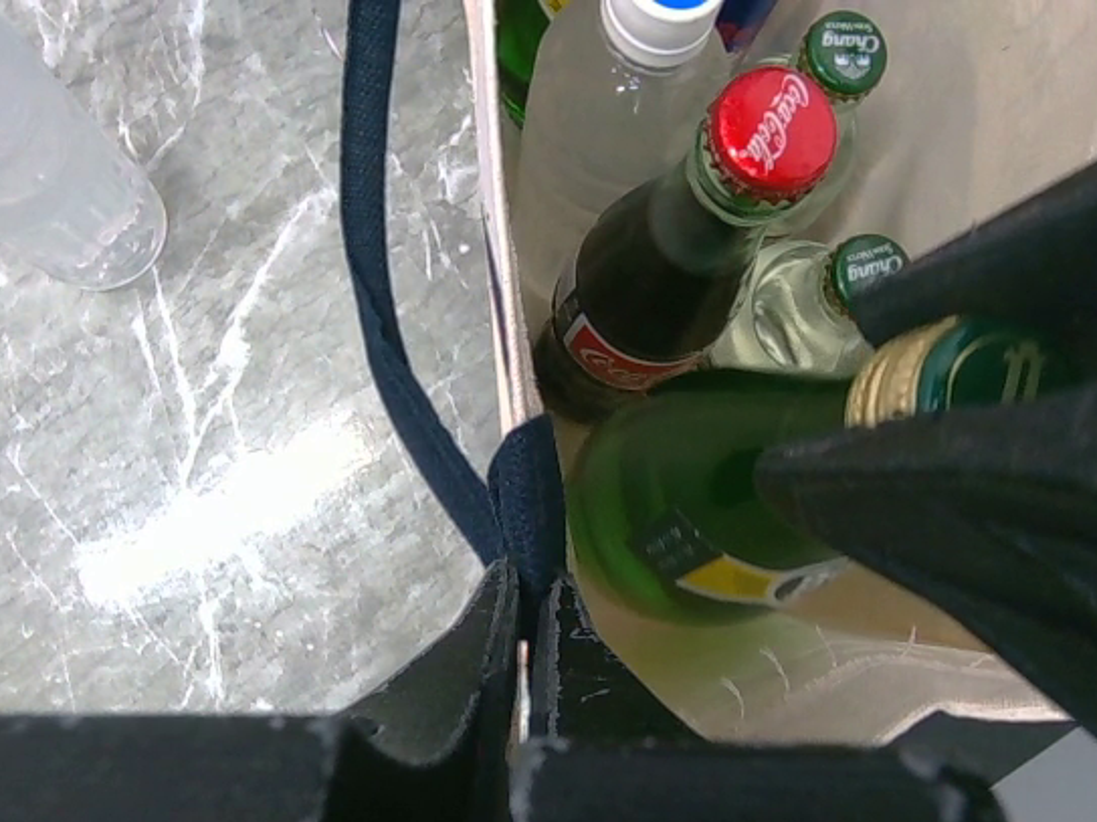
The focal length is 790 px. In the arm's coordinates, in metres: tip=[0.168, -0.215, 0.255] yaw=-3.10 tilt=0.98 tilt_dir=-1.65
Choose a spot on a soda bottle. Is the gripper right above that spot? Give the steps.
Soda bottle: pixel (643, 301)
Where the gripper would land: (478, 567)
Offset right in the picture ≈ 0.036 m
Offset up in the picture ≈ 0.079 m
Picture right, in the arm's axes = (cos(yaw), sin(yaw)) = (cos(-3.10), sin(-3.10)) = (-0.999, -0.042)
Picture up, in the arm's axes = (-sin(yaw), cos(yaw)) = (0.042, -0.999)
Move = offset right × picture right + offset up × picture up = 0.036 × (-0.999, -0.042) + 0.079 × (0.042, -0.999) = (-0.033, -0.080) m
New position = tip + move = (0.168, -0.215) + (-0.033, -0.080) = (0.135, -0.295) m
Length of the move = √((-0.033)² + (-0.080)²) = 0.087 m
Lined up (within 0.02 m)? 0.087 ≥ 0.02, so no
